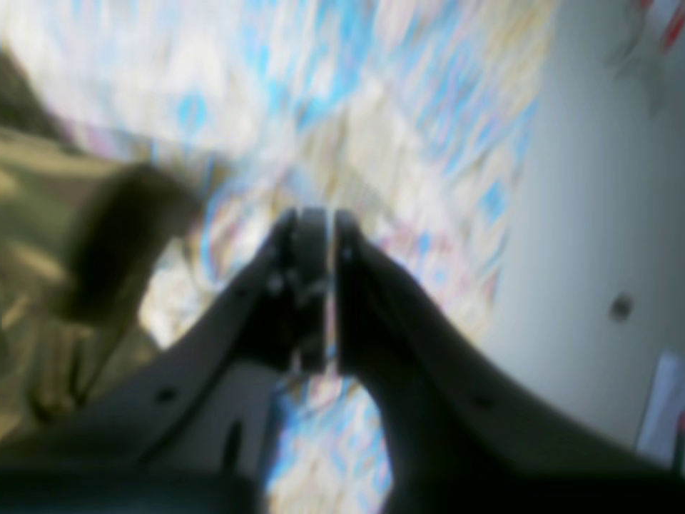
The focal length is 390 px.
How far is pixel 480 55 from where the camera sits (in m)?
0.318

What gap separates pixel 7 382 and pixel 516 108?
1.334 ft

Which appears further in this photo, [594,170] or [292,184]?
[594,170]

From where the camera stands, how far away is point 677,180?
0.445m

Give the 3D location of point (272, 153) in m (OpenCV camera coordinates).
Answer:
(-0.046, -0.068, 0.255)

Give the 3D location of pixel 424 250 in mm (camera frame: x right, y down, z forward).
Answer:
(63, -5, 310)

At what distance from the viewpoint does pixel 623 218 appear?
0.410 metres

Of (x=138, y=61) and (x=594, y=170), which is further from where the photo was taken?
(x=594, y=170)

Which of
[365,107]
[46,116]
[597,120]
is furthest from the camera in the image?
[597,120]

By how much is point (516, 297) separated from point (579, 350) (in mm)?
103

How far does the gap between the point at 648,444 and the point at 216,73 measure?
57.5cm

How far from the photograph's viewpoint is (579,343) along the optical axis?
0.393 meters

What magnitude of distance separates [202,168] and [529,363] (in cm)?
32.5

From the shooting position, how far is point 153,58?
221 mm

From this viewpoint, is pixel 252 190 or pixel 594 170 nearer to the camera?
pixel 252 190

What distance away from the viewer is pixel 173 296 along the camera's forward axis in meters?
0.235

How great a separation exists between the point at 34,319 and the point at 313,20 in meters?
0.249

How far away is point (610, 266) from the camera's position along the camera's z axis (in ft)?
1.331

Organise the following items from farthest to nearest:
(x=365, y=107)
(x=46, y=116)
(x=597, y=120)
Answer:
(x=597, y=120) > (x=365, y=107) > (x=46, y=116)

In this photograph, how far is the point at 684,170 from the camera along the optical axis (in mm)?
449

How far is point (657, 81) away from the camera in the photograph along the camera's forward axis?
1.376 feet

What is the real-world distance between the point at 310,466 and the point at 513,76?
1.138 ft

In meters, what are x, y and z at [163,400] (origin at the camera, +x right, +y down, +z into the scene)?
(-0.026, 0.021, 0.055)
